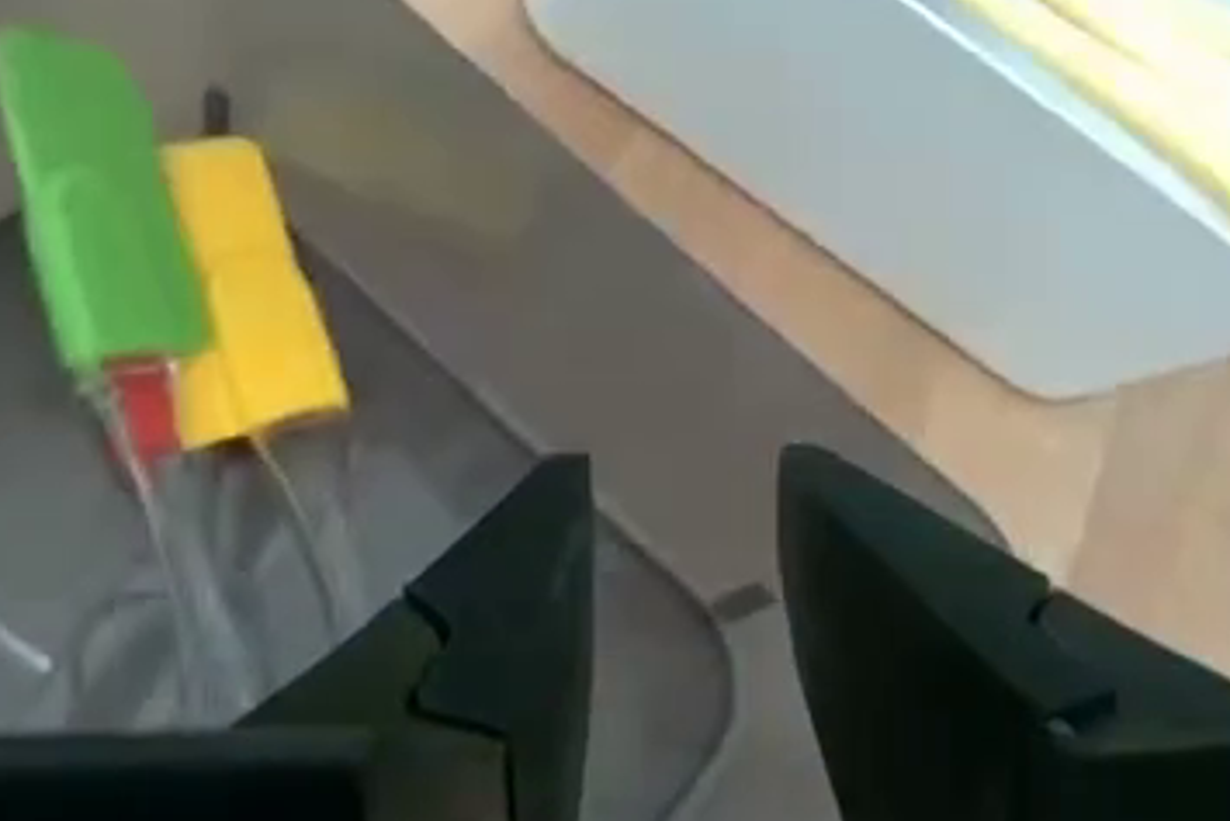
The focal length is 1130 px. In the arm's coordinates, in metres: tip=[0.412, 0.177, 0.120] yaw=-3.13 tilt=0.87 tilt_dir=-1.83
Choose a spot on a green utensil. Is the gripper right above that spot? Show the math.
Green utensil: at (126, 310)
Spot straight below the gripper: (444, 672)
Offset right in the picture: about -0.063 m
Offset up in the picture: about 0.053 m
Picture right, in the arm's axes = (cos(yaw), sin(yaw)) = (cos(-3.13), sin(-3.13)) = (-1.000, -0.012)
Picture up, in the arm's axes = (-sin(yaw), cos(yaw)) = (0.012, -1.000)
Move = offset right * picture right + offset up * picture up = -0.063 * (-1.000, -0.012) + 0.053 * (0.012, -1.000) = (0.064, -0.052) m
Target = tip + move = (0.412, 0.177) + (0.064, -0.052) = (0.476, 0.125) m
Length of the move = sqrt(0.064^2 + (-0.052)^2) = 0.082 m
Lined up (within 0.02 m)? 0.082 >= 0.02, so no
